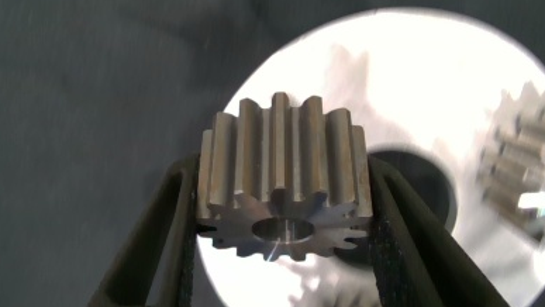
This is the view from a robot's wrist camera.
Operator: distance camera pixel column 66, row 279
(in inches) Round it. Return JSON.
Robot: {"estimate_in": 7}
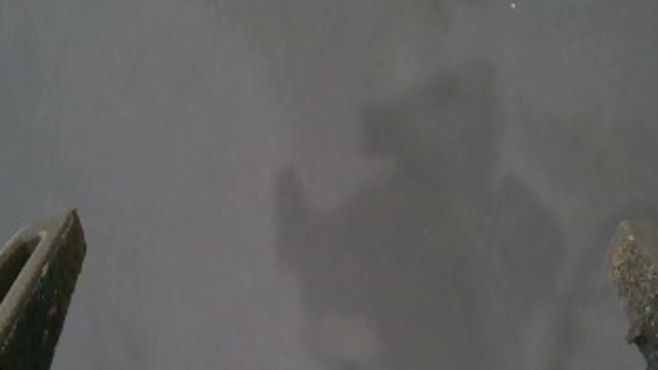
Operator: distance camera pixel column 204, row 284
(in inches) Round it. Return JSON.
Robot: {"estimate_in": 14}
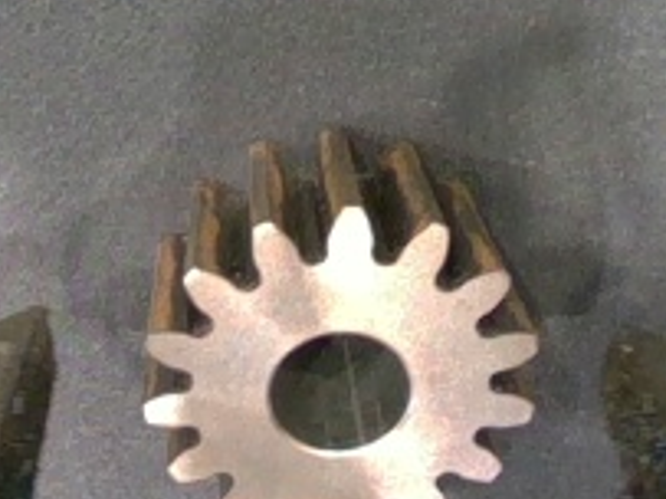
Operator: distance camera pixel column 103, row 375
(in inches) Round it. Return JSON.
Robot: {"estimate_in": 5}
